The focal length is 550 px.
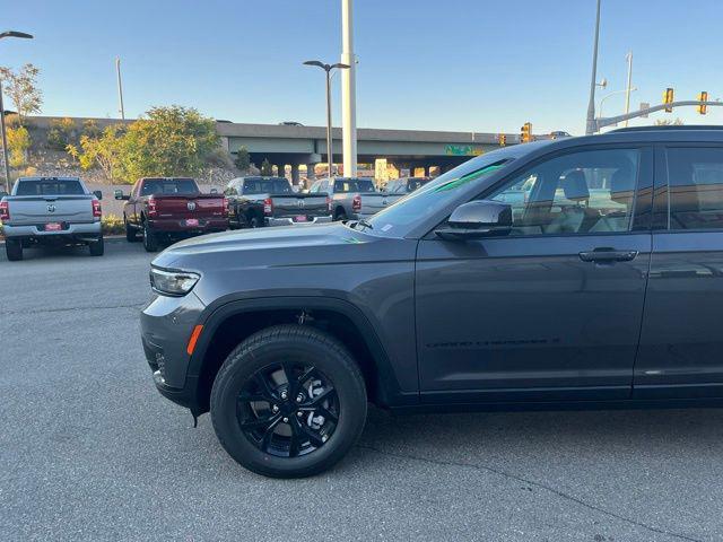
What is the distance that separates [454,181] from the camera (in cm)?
340

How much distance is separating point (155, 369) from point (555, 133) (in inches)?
154

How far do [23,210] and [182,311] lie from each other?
1018 centimetres

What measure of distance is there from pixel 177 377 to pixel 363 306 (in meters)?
1.09

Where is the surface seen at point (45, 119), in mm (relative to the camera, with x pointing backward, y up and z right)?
(-50281, 13896, -28877)

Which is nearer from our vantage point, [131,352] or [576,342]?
[576,342]

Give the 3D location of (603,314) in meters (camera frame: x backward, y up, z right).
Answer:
(-2.90, -0.23, 1.28)

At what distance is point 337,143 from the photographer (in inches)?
2418

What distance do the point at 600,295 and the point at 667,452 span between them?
1.20m

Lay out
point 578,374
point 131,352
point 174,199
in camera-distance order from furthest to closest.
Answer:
point 174,199, point 131,352, point 578,374

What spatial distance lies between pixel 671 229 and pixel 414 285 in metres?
1.44

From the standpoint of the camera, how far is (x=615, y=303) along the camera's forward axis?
9.49ft

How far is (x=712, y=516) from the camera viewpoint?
105 inches

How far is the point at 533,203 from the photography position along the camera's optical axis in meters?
3.10

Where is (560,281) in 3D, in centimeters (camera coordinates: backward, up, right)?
(-289, -6, 105)

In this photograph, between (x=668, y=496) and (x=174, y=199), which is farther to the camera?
(x=174, y=199)

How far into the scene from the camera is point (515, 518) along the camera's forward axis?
2660 millimetres

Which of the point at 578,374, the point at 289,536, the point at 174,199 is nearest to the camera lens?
the point at 289,536

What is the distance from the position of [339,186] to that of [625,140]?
1546 cm

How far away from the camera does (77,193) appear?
12.7 meters

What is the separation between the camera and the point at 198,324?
2.92 m

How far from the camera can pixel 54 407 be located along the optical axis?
4.01m
